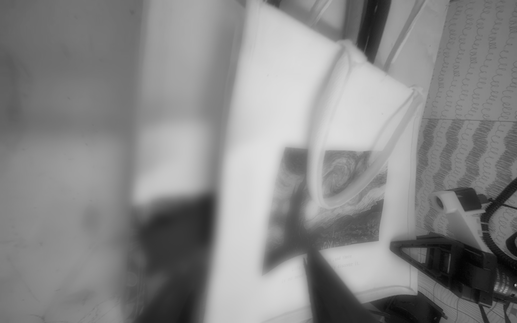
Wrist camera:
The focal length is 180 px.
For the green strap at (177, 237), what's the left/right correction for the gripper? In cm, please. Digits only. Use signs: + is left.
6

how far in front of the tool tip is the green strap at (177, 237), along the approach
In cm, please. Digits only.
4

